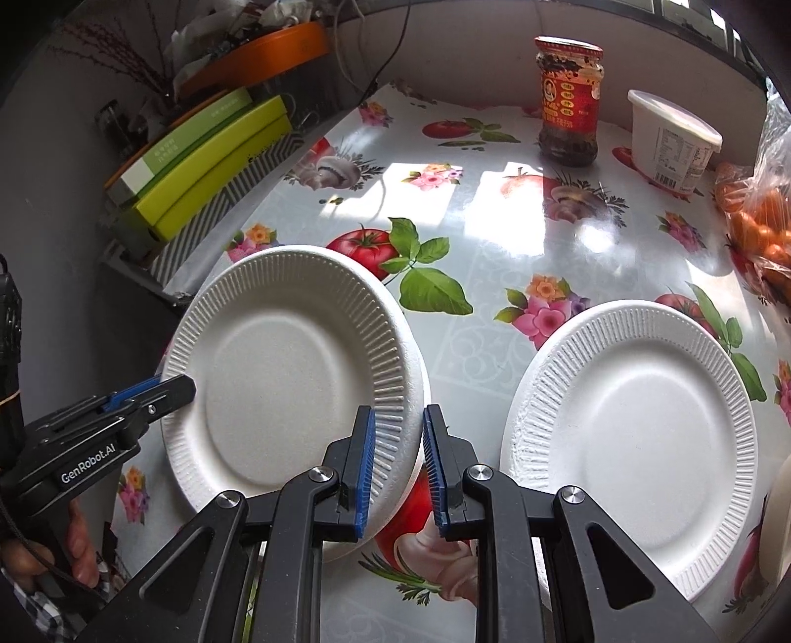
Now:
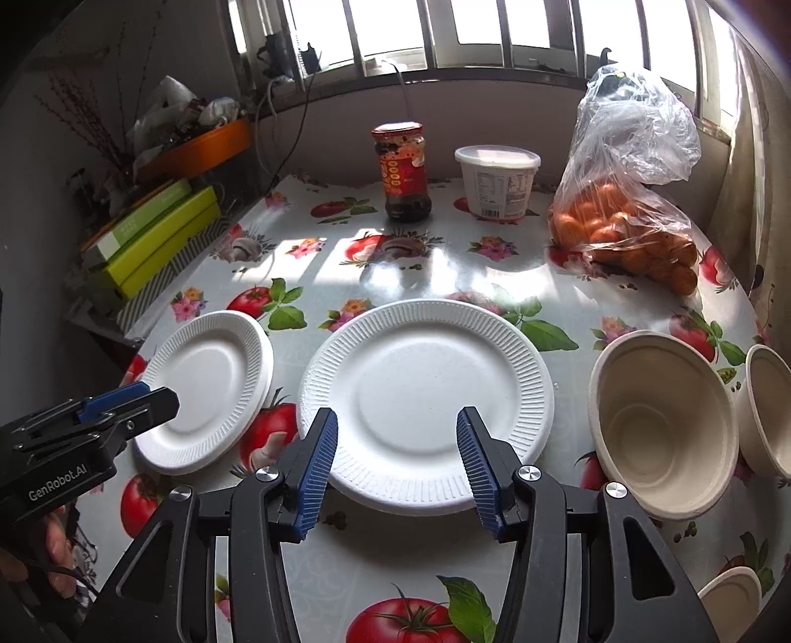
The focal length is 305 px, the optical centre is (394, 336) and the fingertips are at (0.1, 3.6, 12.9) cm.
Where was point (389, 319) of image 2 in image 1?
[616, 330]
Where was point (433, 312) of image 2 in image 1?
[664, 328]
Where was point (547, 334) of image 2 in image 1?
[748, 375]
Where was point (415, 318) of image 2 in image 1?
[645, 335]
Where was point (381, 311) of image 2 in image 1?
[606, 316]
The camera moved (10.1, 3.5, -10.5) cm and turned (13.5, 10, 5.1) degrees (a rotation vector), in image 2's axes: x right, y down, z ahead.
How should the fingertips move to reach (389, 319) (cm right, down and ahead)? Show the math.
Same point in image 1: (616, 330)
Lens distortion: too large to triangulate
Depth by eye ≈ 25.6 cm
Right of the camera = (x - centre x) · depth / focal length = (389 - 394) · 25.6 / 305 = -0.4 cm
Down from the camera = (y - centre y) · depth / focal length = (319 - 336) · 25.6 / 305 = -1.4 cm
From the fingertips = (right, down, depth) - fingertips = (-0.4, -1.4, 25.6) - (0.1, 3.6, 12.9) = (-0.5, -5.0, 12.7) cm
Would closing now pinch that exact spot? no
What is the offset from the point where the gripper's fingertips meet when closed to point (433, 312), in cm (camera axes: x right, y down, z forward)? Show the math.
Same point in image 1: (664, 328)
Lens distortion: too large to triangulate
Depth by eye ≈ 25.6 cm
Right of the camera = (x - centre x) · depth / focal length = (433 - 394) · 25.6 / 305 = 3.3 cm
Down from the camera = (y - centre y) · depth / focal length = (312 - 336) · 25.6 / 305 = -2.0 cm
From the fingertips = (right, down, depth) - fingertips = (3.3, -2.0, 25.6) - (0.1, 3.6, 12.9) = (3.2, -5.6, 12.7) cm
Would closing now pinch that exact spot? no
